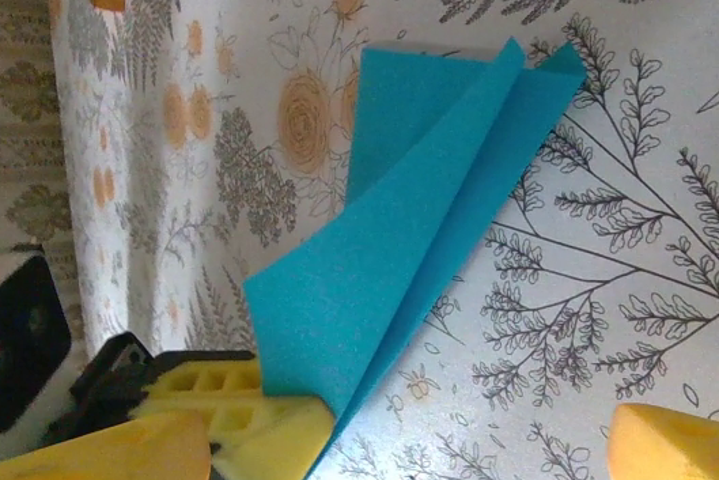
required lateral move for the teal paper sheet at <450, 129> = right
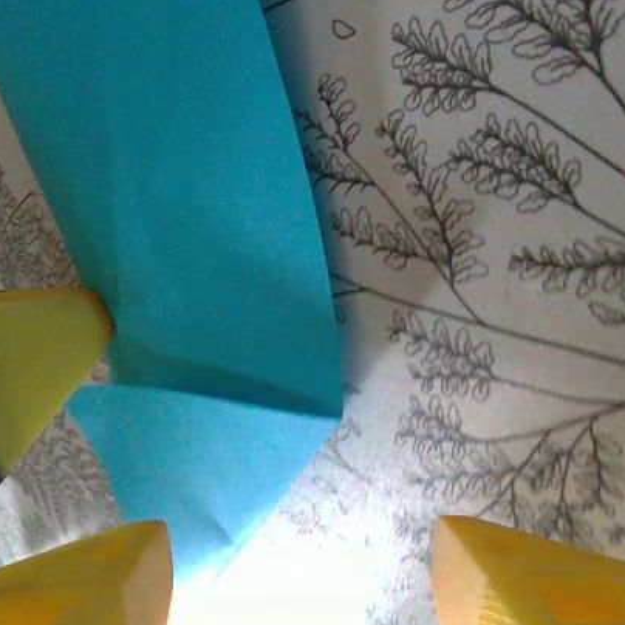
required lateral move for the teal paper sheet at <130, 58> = left
